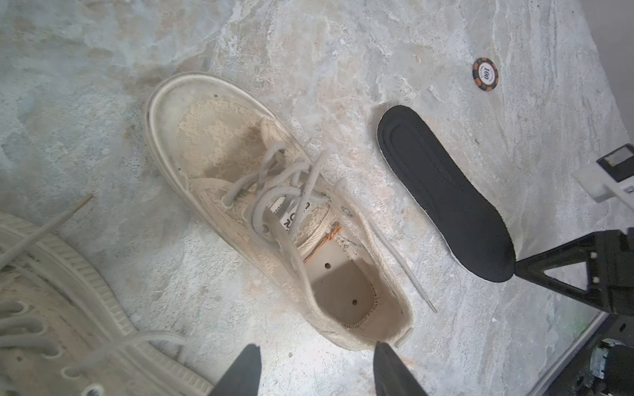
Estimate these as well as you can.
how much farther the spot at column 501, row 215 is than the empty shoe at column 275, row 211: 14.5 cm
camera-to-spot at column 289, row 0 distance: 24.9 cm
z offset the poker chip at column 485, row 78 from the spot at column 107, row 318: 15.9 cm
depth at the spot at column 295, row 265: 13.8 cm
